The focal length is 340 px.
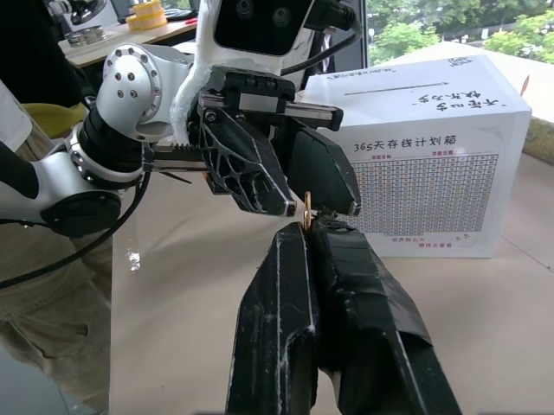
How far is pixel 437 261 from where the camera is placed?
0.302 metres

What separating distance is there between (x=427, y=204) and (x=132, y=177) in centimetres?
24.7

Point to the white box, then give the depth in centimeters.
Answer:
(434, 164), 24.9 centimeters

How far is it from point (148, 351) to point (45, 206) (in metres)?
0.154

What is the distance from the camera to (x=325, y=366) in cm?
6.6

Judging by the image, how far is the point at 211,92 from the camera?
0.528 ft

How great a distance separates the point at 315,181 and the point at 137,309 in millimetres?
288

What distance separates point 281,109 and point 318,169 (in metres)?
0.045

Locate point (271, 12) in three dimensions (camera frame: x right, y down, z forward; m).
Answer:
(-0.001, -0.087, 0.151)

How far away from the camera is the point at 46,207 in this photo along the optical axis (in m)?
0.282

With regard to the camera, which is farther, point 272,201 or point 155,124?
point 155,124

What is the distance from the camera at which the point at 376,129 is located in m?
0.246

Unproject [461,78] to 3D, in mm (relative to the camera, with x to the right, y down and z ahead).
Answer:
(153, -105, 274)

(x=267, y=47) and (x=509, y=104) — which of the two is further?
(x=509, y=104)

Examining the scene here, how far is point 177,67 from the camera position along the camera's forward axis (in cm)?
22.8

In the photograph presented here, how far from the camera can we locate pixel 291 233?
0.082 m

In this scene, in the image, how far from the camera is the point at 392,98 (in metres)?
0.269

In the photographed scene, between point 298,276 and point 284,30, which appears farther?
point 284,30
